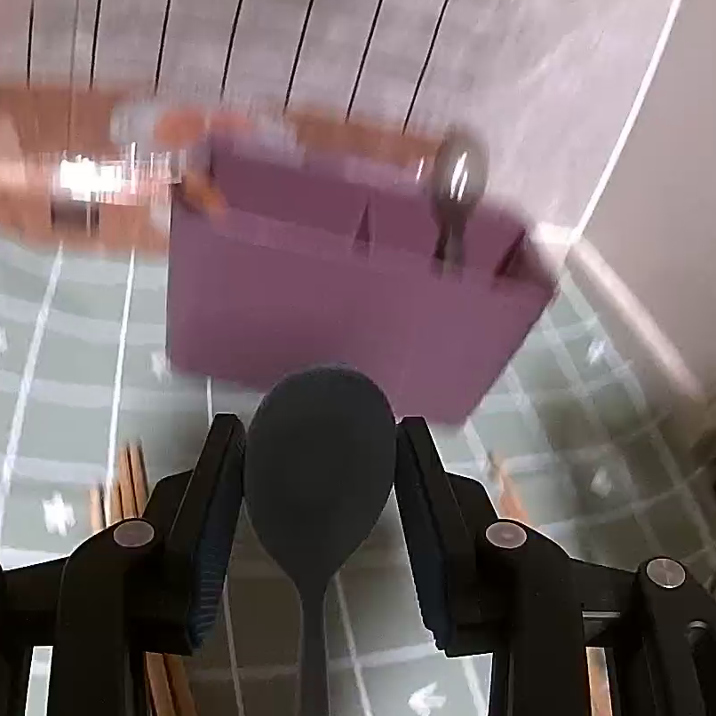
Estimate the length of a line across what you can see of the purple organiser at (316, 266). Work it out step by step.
Physical size: about 17.4 cm
Edges: (170, 251), (535, 320)
Apparent size = sqrt((535 - 170)^2 + (320 - 251)^2) = 371 px
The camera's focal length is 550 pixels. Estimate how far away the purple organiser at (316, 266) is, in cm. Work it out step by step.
Depth = focal length * physical size / apparent size = 550 * 17.4 / 371 = 25.8 cm
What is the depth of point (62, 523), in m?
0.20
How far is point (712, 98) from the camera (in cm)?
29.0
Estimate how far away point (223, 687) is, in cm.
16.6
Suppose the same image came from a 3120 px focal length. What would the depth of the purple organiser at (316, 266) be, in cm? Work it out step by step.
Depth = focal length * physical size / apparent size = 3120 * 17.4 / 371 = 146.3 cm
